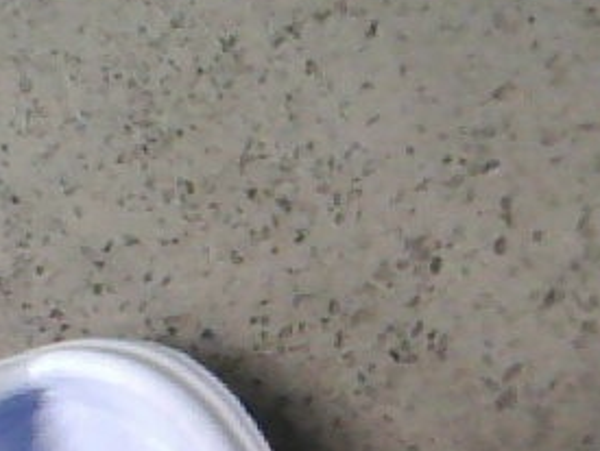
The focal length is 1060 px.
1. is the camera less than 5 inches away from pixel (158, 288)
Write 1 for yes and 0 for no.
0
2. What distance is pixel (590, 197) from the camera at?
6.6 inches
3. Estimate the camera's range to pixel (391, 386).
6.7 inches
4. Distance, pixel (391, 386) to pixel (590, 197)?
1.7 inches
